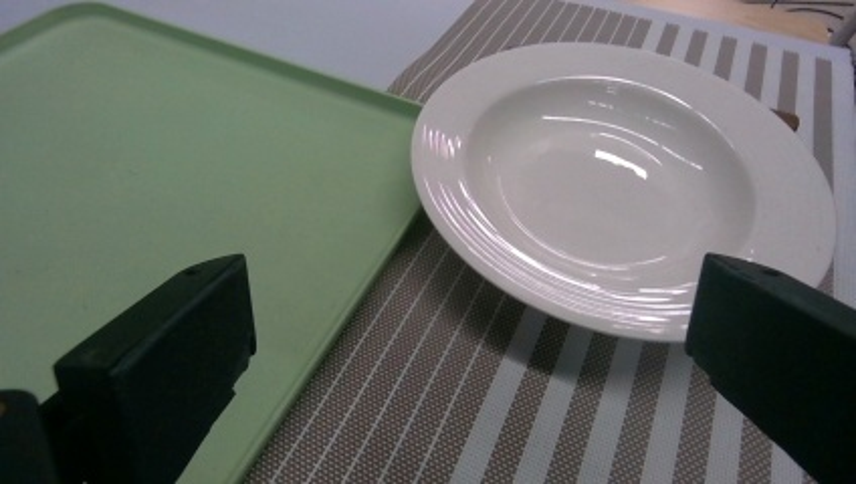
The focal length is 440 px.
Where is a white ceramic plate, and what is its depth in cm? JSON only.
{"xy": [608, 166], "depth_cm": 26.6}
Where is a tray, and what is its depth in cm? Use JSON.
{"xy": [190, 154], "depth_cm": 28.3}
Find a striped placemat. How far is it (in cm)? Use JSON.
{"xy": [465, 390], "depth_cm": 19.7}
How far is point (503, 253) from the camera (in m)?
0.205
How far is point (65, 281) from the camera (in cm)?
22.8
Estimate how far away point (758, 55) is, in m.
0.346
